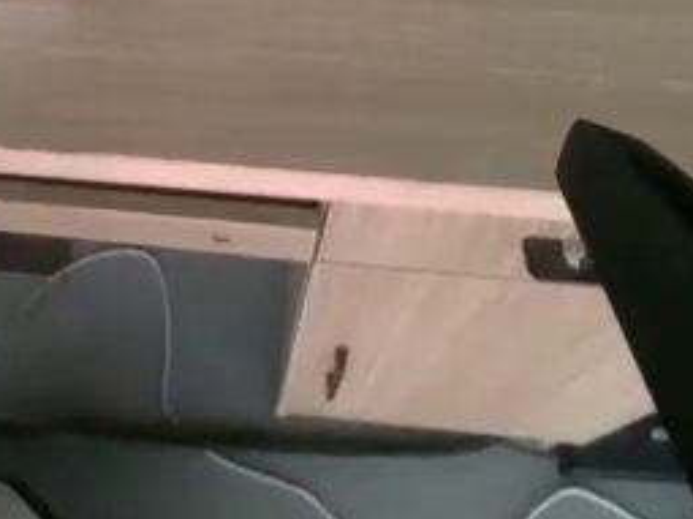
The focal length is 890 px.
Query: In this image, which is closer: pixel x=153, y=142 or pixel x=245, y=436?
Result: pixel x=153, y=142
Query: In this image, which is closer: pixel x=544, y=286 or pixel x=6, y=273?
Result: pixel x=544, y=286
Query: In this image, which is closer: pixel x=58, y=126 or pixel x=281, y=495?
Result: pixel x=58, y=126
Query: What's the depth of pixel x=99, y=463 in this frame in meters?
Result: 1.065
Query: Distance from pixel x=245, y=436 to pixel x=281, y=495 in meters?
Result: 0.083
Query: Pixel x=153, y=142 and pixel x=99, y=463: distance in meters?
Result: 0.737
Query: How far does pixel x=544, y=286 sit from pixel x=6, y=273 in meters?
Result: 0.747
